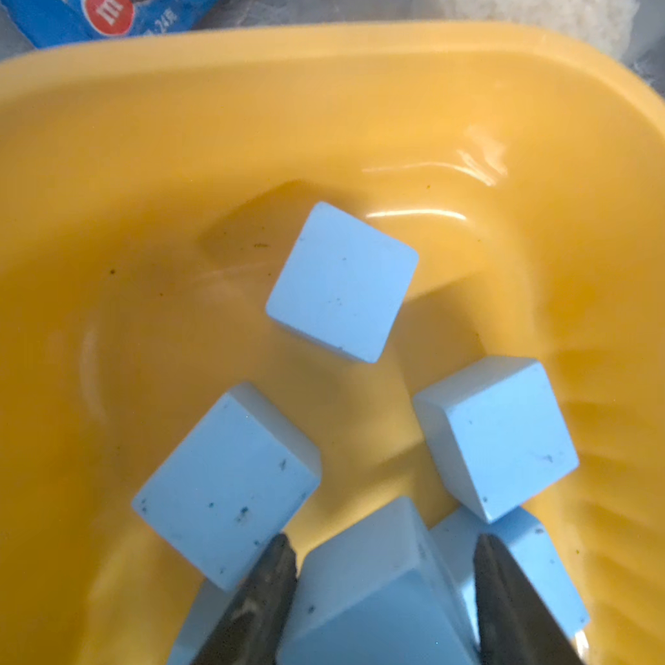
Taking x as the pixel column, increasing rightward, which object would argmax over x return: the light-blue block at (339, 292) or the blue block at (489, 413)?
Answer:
the blue block
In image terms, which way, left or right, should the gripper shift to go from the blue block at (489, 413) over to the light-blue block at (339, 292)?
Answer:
left
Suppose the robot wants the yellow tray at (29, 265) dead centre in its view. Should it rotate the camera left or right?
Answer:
left
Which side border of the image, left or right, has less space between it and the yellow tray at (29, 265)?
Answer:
left
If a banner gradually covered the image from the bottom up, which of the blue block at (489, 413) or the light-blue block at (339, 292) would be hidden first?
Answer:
the blue block
